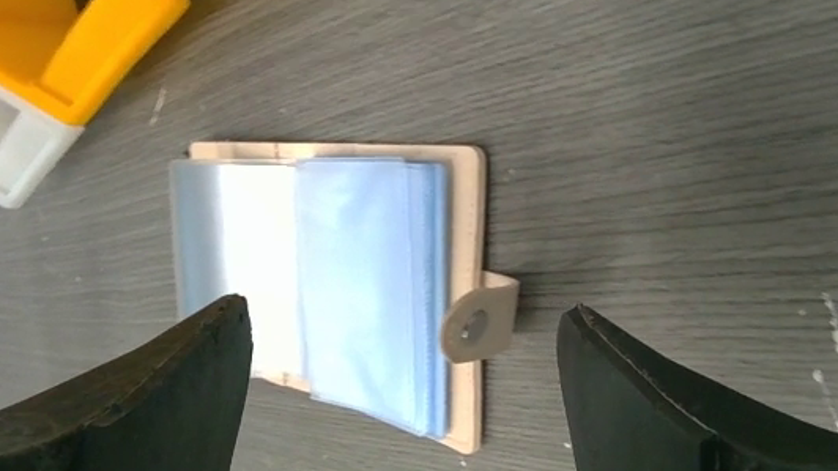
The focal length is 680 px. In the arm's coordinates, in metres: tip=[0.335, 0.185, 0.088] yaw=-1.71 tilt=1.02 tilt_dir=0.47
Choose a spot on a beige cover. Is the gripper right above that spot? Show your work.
Beige cover: pixel (474, 328)
Spot straight below the gripper: (573, 281)
Offset right in the image ≈ -0.024 m
Offset up in the image ≈ -0.015 m
Image right, in the arm's axes = (cos(yaw), sin(yaw)) = (cos(-1.71), sin(-1.71)) = (-0.139, -0.990)
Image up, in the arm's axes = (-sin(yaw), cos(yaw)) = (0.990, -0.139)
Move = offset right × image right + offset up × image up = -0.024 × (-0.139, -0.990) + (-0.015) × (0.990, -0.139) = (-0.012, 0.026) m
New position = tip + move = (0.335, 0.185) + (-0.012, 0.026) = (0.323, 0.211) m
Length of the move = √((-0.012)² + 0.026²) = 0.029 m
Lined up (within 0.02 m)? 0.029 ≥ 0.02, so no
